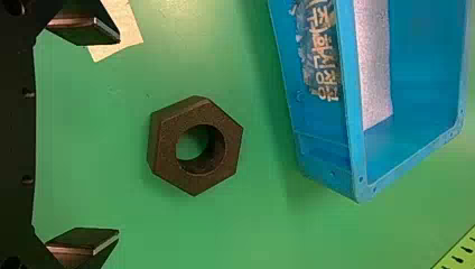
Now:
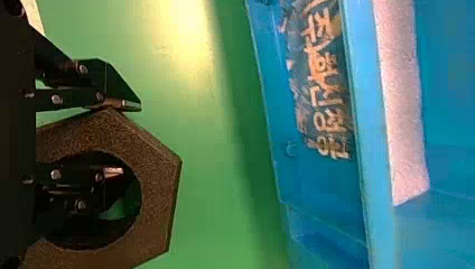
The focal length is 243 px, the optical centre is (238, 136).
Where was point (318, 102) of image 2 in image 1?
[319, 65]
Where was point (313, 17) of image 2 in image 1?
[316, 9]
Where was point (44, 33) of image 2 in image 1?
[139, 35]
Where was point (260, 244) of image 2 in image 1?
[281, 160]
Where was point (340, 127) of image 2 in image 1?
[333, 81]
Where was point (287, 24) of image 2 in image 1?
[296, 9]
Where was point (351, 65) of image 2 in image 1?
[341, 49]
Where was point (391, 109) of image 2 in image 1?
[367, 58]
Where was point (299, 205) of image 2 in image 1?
[307, 132]
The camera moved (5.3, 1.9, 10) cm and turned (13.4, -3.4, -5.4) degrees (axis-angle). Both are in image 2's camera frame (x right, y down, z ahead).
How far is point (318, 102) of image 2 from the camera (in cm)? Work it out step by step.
Same point in image 1: (319, 65)
Lens distortion: small
Corrected for the turn = (319, 65) rotated by (-13.4, 3.4, 5.4) degrees = (336, 131)
Shift in y = 131 - 102 = 29 px
Pixels from centre = 131 - 136 = -5 px
Depth = (focal length * move down - pixels from centre * move ahead) / shift = (243 * 1.9 - (-5) * 10) / 29 = (461.7 - (-50)) / 29 = 511.7 / 29 = 17.6 cm
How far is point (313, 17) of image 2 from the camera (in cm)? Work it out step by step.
Same point in image 1: (316, 9)
Lens distortion: small
Corrected for the turn = (316, 9) rotated by (-13.4, 3.4, 5.4) degrees = (333, 80)
Shift in y = 80 - 17 = 63 px
Pixels from centre = 80 - 136 = -56 px
Depth = (focal length * move down - pixels from centre * move ahead) / shift = (243 * 1.9 - (-56) * 10) / 63 = (461.7 - (-560)) / 63 = 1021.7 / 63 = 16.2 cm
